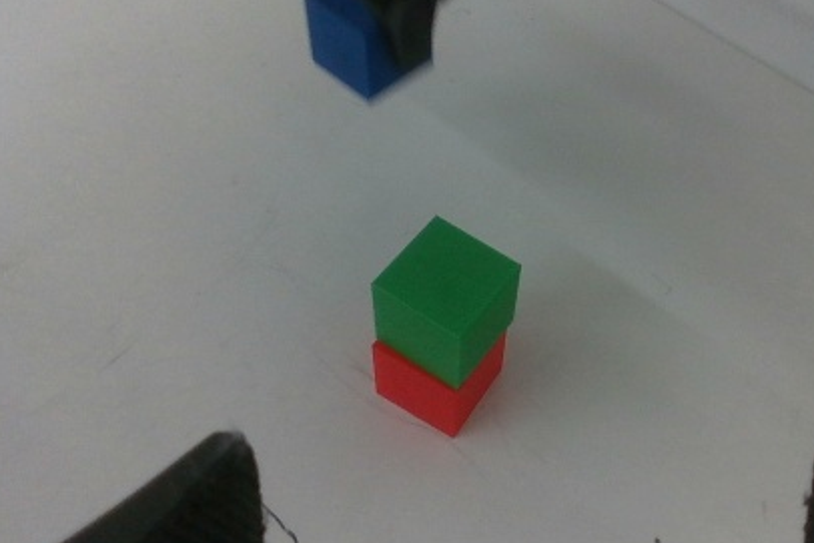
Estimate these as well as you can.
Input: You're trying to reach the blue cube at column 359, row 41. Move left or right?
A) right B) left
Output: B)
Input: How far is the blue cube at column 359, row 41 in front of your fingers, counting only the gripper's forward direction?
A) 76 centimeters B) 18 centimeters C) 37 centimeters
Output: C)
